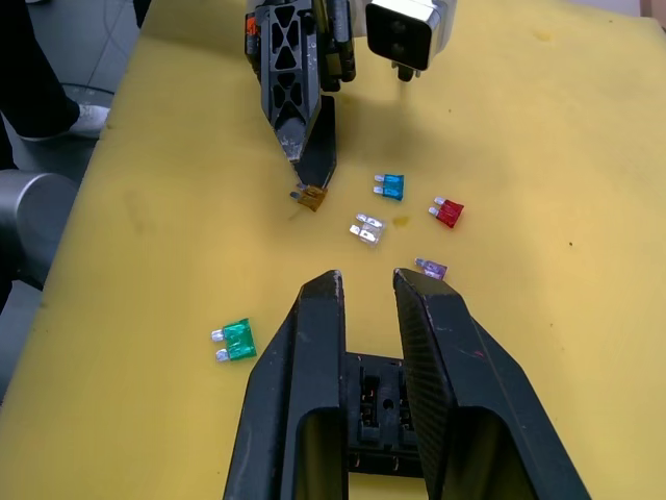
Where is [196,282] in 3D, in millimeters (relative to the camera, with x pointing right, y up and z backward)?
(-66, -17, -205)

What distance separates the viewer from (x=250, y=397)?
0.214 feet

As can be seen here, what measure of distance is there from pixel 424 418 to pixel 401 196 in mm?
194

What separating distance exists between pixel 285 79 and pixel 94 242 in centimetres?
12.4

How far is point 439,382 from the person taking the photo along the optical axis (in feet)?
0.215

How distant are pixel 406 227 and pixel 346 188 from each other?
44 mm

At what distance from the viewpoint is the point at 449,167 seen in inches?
11.07

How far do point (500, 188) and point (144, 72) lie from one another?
9.78 inches

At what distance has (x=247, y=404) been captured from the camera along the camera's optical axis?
64mm

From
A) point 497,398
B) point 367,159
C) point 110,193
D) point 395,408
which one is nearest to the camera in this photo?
point 497,398

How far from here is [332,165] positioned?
0.843ft

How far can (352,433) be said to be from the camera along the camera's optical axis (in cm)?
16.6

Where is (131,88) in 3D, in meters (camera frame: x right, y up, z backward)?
(-0.122, 0.100, -0.253)

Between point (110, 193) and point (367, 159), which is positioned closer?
point (110, 193)

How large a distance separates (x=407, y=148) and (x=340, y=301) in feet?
0.730

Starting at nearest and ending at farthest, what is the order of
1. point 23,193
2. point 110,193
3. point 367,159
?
point 110,193 < point 367,159 < point 23,193

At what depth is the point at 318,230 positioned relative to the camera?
23.6 centimetres

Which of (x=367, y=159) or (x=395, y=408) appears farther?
(x=367, y=159)

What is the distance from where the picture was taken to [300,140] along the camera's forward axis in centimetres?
19.5

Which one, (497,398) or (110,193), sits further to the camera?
(110,193)

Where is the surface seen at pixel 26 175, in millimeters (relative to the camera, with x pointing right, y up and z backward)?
(-254, 62, -344)

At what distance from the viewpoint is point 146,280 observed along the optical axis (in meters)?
0.200

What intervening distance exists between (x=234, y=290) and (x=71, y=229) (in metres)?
0.086
